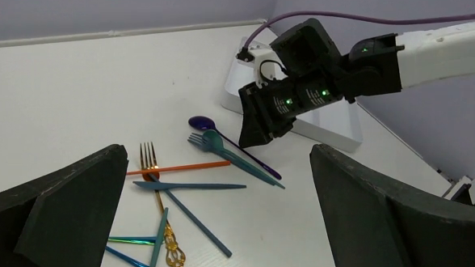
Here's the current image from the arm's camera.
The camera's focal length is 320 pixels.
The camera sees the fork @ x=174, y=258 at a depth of 17 inches.
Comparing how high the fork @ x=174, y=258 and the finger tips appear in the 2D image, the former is lower.
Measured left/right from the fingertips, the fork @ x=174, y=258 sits 3 inches to the left.
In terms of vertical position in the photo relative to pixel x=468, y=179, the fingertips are further up.
